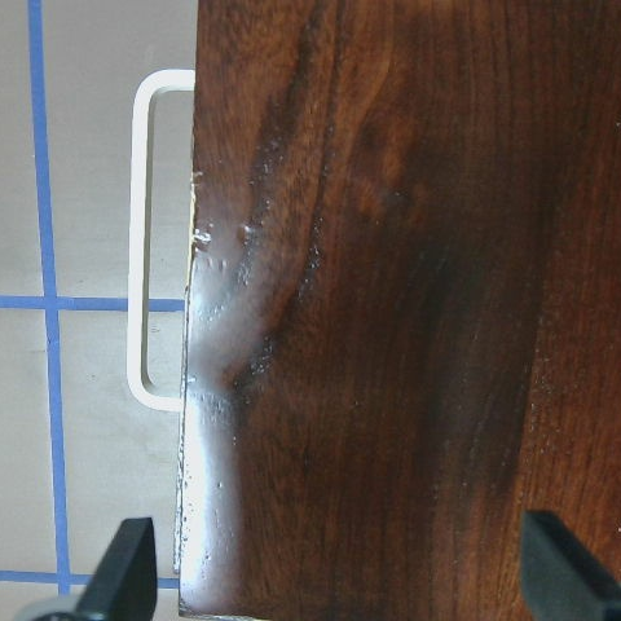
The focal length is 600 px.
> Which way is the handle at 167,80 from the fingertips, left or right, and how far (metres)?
0.069 left
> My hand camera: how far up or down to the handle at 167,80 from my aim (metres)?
0.150 up
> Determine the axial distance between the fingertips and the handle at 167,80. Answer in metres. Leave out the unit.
0.134
